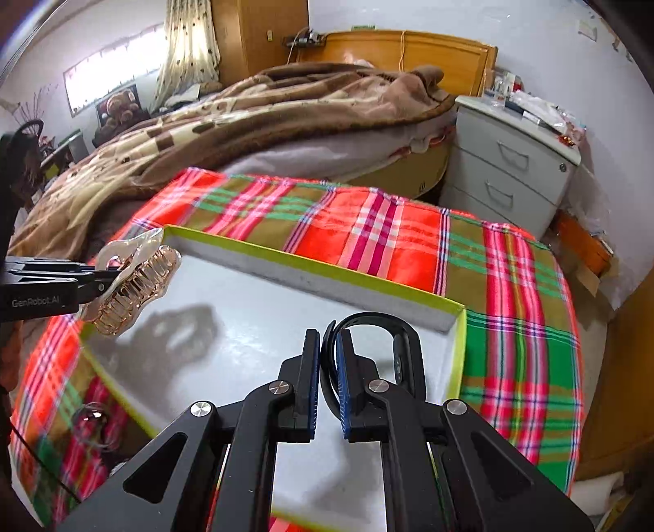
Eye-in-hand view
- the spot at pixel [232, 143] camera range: 44 cm
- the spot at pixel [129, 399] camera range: 14 cm
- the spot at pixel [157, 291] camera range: 14 cm
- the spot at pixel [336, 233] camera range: 23 cm
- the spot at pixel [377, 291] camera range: 17 cm
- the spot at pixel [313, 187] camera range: 29 cm
